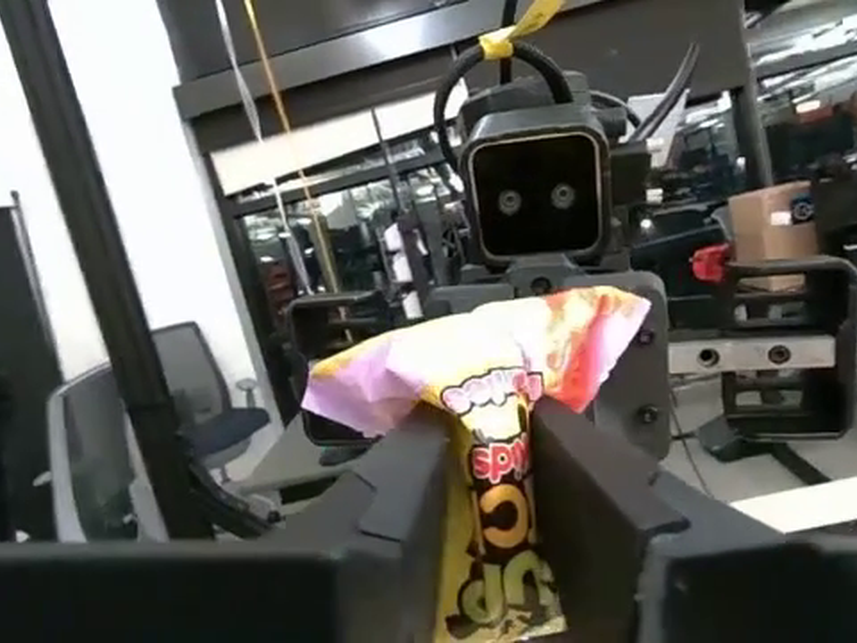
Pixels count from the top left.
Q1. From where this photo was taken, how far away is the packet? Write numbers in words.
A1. ten centimetres

